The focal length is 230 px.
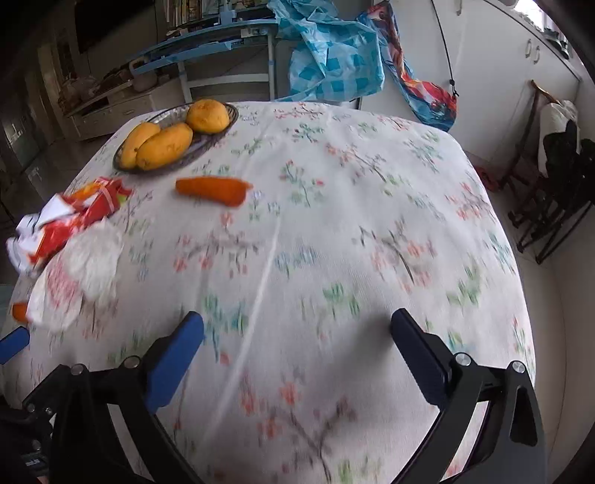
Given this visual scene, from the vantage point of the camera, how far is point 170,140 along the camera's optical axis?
0.536 feet

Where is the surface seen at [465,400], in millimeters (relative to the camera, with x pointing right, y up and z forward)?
(49, -43, 42)

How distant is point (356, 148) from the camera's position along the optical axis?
191 mm

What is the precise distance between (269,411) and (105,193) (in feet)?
0.619

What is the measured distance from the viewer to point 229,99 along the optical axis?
1.147m

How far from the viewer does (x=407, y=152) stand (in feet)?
0.626

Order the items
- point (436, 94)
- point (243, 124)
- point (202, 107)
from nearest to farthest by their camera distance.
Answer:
point (202, 107), point (243, 124), point (436, 94)

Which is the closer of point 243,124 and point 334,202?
point 334,202

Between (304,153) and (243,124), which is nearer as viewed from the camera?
(304,153)

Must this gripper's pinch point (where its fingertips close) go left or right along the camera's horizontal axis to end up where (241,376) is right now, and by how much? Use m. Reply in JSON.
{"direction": "left", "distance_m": 0.027}

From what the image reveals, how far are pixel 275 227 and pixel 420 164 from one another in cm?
14.9

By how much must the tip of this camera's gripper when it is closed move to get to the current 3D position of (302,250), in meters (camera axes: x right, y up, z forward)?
(0.001, 0.036, 0.003)

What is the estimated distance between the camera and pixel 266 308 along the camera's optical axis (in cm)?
11.3

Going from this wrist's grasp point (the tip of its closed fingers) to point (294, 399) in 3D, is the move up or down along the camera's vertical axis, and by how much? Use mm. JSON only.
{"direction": "down", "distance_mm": 30}

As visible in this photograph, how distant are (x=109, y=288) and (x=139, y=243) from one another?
4.0cm

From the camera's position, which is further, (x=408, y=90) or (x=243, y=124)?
(x=408, y=90)

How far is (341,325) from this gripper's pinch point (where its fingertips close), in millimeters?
30

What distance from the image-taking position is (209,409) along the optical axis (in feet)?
0.271

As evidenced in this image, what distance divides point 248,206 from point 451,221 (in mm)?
148

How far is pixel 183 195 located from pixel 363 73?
86.0 centimetres

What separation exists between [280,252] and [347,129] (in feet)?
0.536

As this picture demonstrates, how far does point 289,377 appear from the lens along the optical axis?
0.307 ft

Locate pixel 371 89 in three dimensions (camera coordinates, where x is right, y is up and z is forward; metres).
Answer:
(0.265, 0.581, 0.645)

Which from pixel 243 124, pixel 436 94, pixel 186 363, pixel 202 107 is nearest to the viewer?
pixel 186 363

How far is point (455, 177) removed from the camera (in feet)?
0.565

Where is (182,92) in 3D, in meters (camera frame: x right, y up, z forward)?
(-0.726, 0.993, 1.047)

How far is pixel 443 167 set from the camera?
17.9 cm
